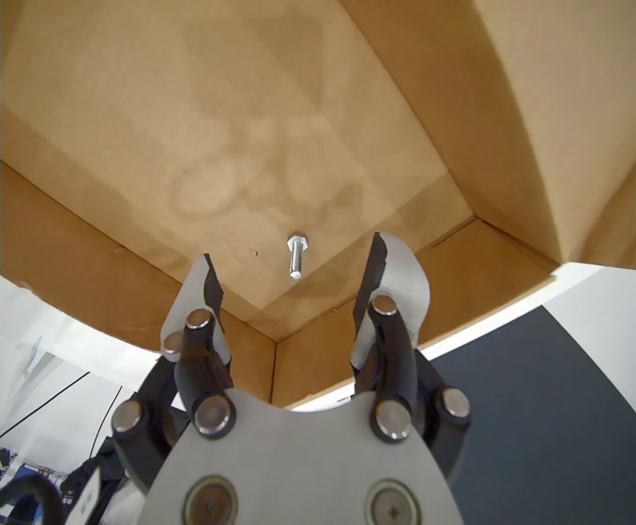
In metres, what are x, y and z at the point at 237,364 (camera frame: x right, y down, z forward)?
(-0.057, 0.089, 0.191)

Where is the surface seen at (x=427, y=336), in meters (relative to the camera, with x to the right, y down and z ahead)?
(0.070, 0.049, 0.136)

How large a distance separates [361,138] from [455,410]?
0.132m

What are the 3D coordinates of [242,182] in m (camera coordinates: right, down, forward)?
(-0.042, -0.045, 0.150)

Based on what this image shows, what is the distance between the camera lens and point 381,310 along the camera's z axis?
83mm

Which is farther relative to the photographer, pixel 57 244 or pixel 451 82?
pixel 57 244

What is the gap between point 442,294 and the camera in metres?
0.145

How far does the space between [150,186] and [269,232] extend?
8.1cm

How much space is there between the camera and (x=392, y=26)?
8.9 cm

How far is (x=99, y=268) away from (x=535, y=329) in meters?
0.989

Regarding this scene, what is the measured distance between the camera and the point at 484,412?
0.626m

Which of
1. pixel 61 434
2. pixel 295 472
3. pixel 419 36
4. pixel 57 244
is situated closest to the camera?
pixel 295 472

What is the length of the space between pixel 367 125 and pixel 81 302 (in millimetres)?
194

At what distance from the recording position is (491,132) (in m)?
0.089

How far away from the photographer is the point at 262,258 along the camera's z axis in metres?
0.183

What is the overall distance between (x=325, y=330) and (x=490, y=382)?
0.766 metres

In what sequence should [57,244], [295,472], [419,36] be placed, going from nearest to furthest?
1. [295,472]
2. [419,36]
3. [57,244]

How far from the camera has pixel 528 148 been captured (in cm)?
7.8

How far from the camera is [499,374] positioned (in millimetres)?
658

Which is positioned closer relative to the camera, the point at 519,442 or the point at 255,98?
the point at 255,98

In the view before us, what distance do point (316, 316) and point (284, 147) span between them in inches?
5.66

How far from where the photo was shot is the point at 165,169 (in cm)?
14.6

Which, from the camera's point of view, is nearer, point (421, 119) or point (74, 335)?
point (421, 119)
